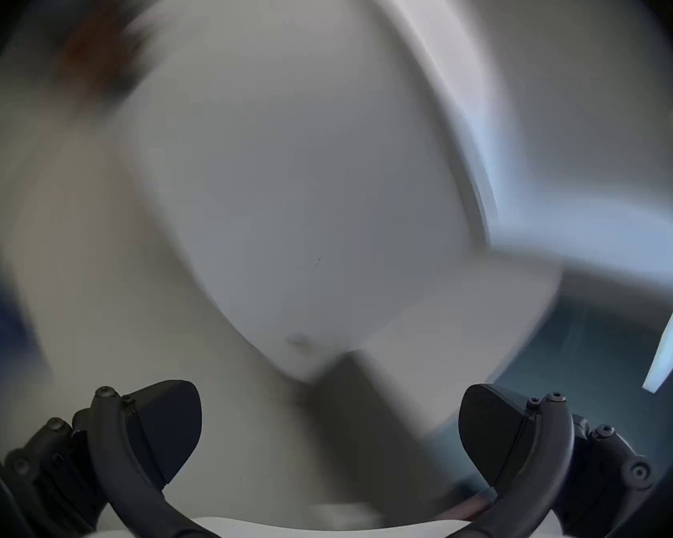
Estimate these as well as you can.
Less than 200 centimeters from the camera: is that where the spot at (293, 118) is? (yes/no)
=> yes
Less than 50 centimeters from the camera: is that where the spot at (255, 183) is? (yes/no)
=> no
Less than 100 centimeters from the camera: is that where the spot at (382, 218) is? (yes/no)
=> no
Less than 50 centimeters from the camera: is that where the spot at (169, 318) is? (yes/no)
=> no
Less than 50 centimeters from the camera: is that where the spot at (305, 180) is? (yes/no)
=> no
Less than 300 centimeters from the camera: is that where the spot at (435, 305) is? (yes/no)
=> yes
